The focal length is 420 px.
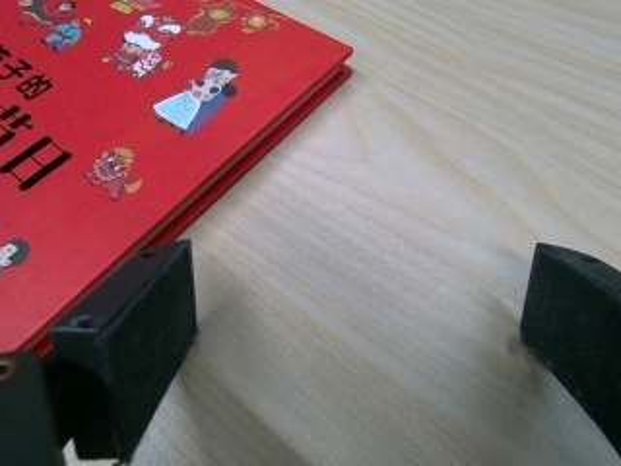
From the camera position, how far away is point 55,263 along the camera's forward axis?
0.099 metres

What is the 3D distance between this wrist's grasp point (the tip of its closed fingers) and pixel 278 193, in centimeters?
2.8

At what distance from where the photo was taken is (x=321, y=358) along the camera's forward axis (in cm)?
9.7

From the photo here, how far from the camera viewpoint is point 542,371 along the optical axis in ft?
0.312

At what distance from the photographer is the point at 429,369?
0.313ft

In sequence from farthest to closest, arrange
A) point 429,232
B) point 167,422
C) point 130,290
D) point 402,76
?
point 402,76, point 429,232, point 167,422, point 130,290

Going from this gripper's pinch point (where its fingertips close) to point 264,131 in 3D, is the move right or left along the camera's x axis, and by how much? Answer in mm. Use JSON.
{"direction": "left", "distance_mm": 24}

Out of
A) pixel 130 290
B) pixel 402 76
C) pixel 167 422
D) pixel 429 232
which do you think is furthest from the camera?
pixel 402 76

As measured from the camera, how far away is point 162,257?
0.258 feet

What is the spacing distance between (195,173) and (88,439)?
6.7cm

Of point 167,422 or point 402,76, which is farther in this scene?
point 402,76

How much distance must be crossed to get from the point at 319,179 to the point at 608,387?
82 millimetres

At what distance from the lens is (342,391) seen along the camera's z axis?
0.306ft

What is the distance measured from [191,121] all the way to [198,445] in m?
0.083

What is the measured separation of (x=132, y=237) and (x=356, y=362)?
60 millimetres

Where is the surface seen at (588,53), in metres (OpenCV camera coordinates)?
(0.100, -0.065, 0.149)

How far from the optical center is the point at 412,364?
0.096 m

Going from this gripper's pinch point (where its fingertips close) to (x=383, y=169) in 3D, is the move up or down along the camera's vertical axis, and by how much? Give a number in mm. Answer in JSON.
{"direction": "up", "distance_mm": 25}

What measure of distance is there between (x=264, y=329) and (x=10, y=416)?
0.058 meters

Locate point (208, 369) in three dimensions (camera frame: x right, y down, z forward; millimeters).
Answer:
(-23, 31, 96)

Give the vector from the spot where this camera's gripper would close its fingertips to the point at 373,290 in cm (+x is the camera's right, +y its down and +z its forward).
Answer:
(0.5, 0.8, -0.7)

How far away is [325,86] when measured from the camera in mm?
139

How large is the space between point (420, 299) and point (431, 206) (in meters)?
0.028

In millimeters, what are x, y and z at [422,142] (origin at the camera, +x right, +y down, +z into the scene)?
(34, -28, 129)

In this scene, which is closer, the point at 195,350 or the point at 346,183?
the point at 195,350

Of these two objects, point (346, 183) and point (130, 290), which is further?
point (346, 183)

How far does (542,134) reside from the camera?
0.130m
